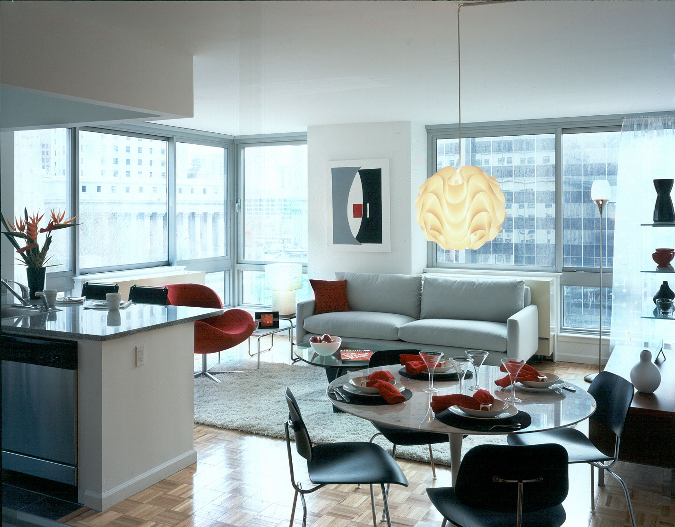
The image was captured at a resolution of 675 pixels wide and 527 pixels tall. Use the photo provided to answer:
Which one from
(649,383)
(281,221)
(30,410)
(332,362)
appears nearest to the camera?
(281,221)

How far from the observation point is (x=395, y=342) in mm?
4805

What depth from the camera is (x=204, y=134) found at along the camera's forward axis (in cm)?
621

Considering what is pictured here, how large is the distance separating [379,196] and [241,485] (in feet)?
11.7

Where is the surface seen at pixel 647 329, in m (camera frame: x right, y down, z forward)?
(2.57, 0.54, 4.73)

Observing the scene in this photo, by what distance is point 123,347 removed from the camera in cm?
261

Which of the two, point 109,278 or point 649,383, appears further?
point 109,278

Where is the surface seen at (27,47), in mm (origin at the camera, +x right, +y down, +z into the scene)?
(-550, -383, 1015)

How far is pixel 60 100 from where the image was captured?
335 centimetres

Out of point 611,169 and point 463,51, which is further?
point 611,169

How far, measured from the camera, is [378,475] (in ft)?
6.60

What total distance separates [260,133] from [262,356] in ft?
14.3

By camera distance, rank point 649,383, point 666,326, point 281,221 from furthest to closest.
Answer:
point 666,326, point 649,383, point 281,221

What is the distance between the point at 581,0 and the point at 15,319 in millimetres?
2660

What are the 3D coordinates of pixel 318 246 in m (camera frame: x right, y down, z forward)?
(-0.20, -0.19, 6.11)

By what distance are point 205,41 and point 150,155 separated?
4198mm

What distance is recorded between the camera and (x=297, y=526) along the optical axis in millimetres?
2383

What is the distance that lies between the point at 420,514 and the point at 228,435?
1418 millimetres

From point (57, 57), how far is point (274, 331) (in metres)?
3.45

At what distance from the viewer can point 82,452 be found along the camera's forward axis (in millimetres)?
2529

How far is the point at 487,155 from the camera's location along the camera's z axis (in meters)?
5.67

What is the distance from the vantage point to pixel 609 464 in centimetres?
235
